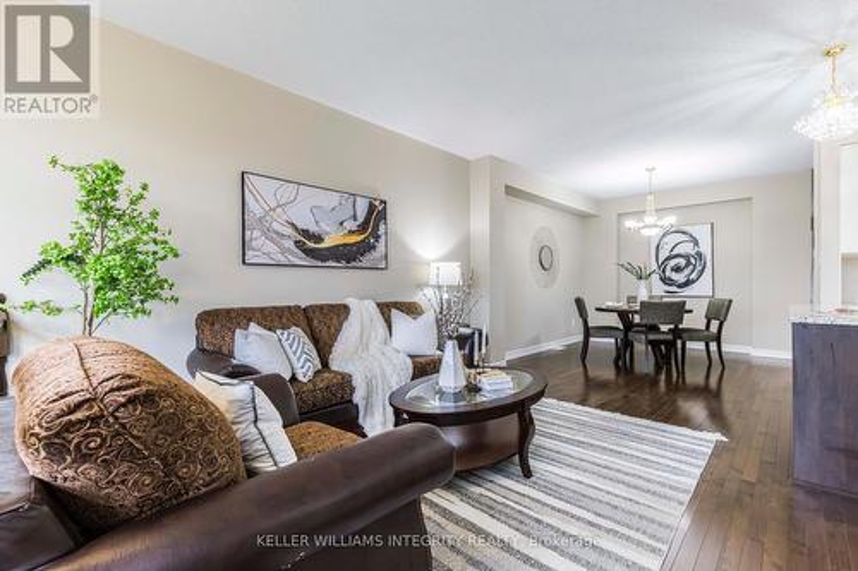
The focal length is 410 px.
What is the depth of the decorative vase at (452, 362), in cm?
222.9
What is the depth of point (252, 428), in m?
1.132
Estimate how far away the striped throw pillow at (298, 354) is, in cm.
271.7
